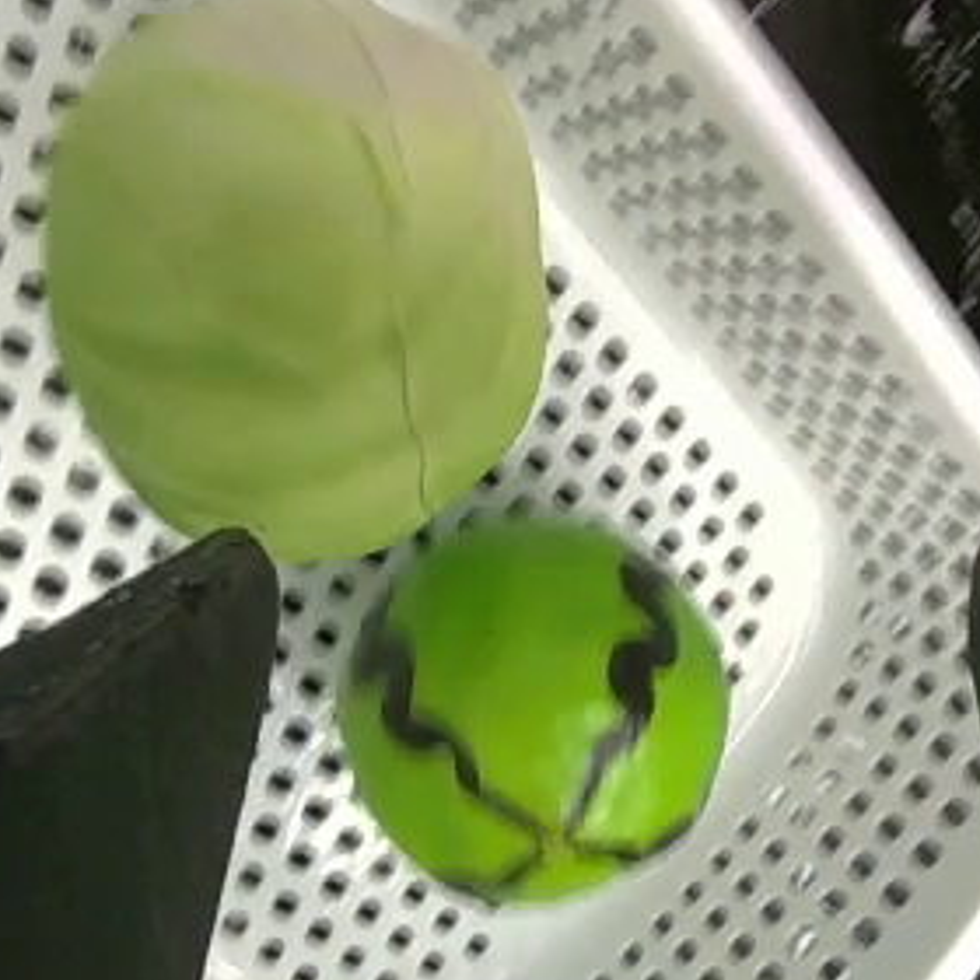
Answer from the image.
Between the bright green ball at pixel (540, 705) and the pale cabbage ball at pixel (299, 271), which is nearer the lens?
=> The pale cabbage ball sits closer.
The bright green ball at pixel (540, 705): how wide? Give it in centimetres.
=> I'd estimate 7.9 centimetres.
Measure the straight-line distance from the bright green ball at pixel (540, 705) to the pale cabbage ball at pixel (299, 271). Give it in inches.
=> Around 4.0 inches, point to point.
